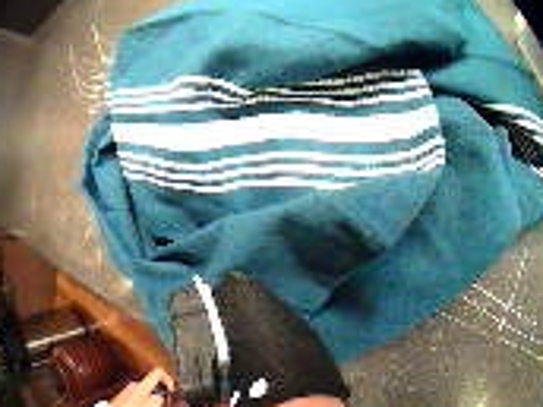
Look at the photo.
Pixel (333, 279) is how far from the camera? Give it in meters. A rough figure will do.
0.13 m
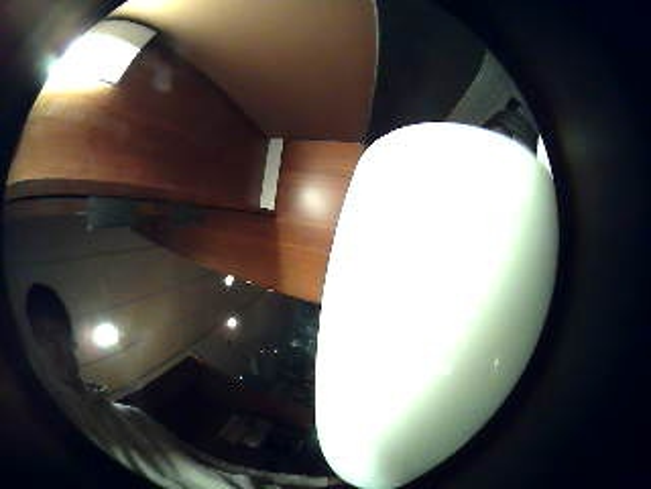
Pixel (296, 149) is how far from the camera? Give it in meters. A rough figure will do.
0.52 m
